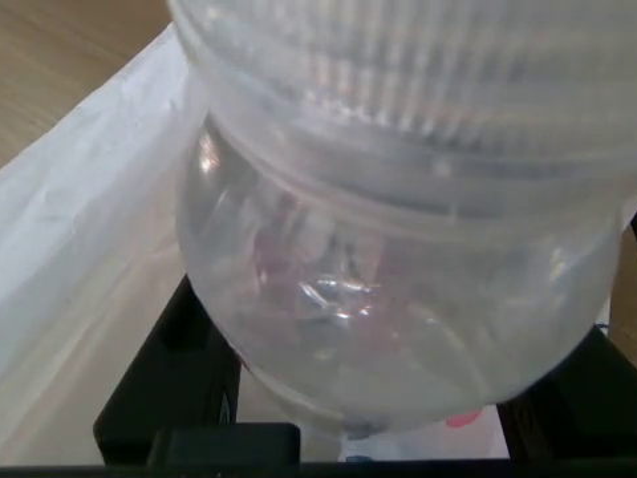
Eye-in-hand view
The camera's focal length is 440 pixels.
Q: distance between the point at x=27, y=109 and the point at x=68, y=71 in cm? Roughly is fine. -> 4
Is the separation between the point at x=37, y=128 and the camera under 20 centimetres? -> nope
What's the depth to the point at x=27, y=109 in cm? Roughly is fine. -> 28
